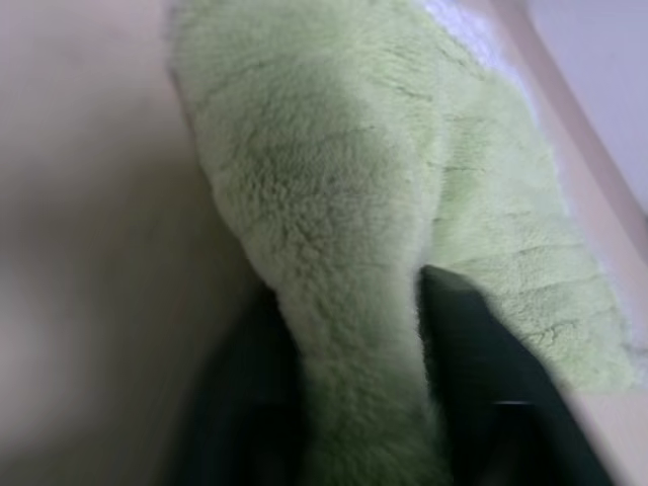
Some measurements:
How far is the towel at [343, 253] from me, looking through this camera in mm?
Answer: 69 mm
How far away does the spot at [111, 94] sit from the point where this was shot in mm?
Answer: 88 mm
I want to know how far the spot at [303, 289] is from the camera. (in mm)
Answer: 67 mm
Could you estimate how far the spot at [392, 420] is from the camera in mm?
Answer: 62 mm
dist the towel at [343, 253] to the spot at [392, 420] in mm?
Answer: 28 mm
